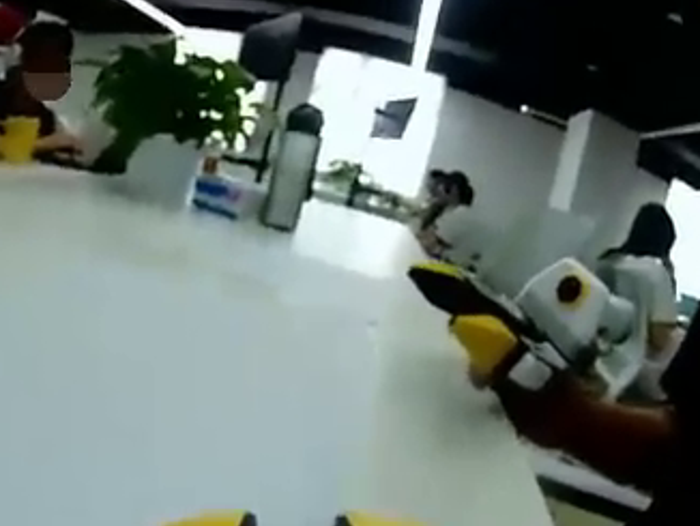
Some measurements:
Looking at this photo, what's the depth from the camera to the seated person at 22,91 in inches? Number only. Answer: 37
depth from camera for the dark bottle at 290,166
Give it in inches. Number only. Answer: 31
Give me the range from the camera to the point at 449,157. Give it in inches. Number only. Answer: 218
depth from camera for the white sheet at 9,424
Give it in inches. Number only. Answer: 5
